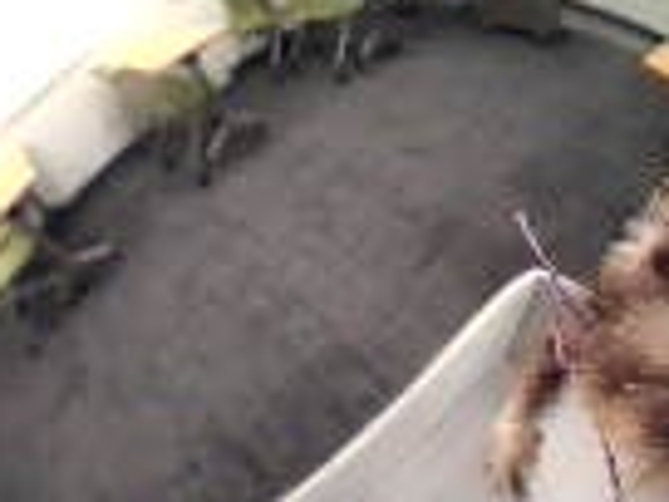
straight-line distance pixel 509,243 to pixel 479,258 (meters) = 0.14
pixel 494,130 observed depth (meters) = 1.93
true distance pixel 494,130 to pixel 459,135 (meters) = 0.18
